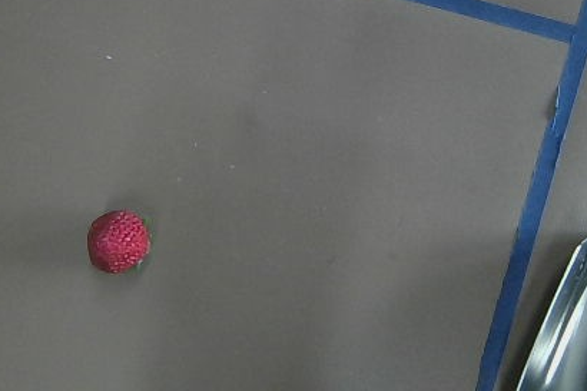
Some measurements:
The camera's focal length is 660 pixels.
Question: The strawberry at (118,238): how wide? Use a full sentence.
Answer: The strawberry at (118,238) is approximately 3.1 cm in width.

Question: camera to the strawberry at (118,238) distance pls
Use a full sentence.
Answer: Relative to the camera, the strawberry at (118,238) sits at a depth of 33.3 cm.

